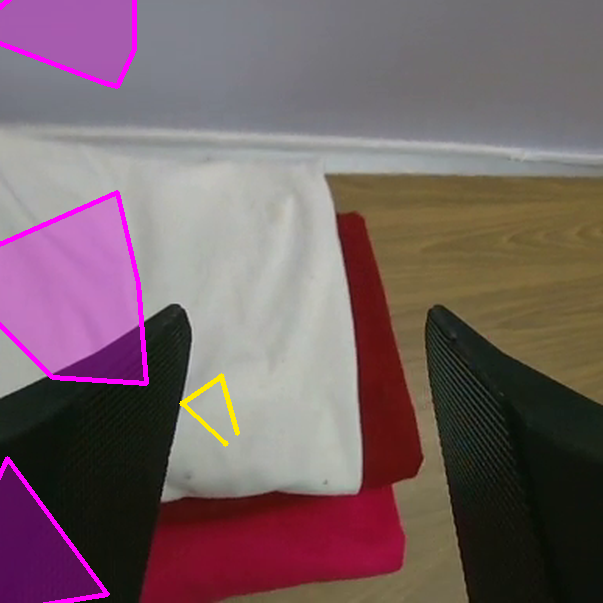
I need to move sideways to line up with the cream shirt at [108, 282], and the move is 11.0 cm left.
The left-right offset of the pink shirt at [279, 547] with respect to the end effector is 2.2 cm left.
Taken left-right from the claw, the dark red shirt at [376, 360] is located 3.6 cm right.
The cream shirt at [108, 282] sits 32.1 cm from the camera.
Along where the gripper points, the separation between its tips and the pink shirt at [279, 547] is 0.6 cm.
